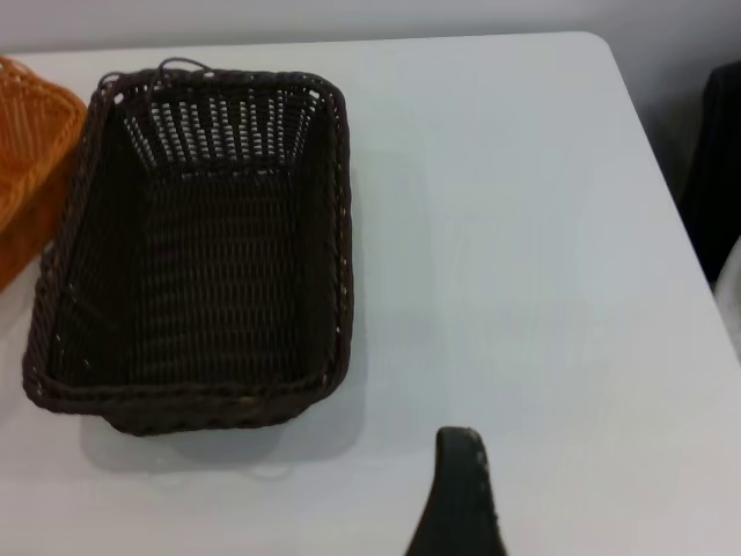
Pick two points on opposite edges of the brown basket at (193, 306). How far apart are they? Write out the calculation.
Physical size ≈ 20.0 cm
Edges: (57, 238), (351, 266)
Size in pixels = sqrt((351 - 57)^2 + (266 - 238)^2) = 295 px
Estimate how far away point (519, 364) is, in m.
0.518
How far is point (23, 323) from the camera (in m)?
0.547
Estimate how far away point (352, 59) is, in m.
0.711
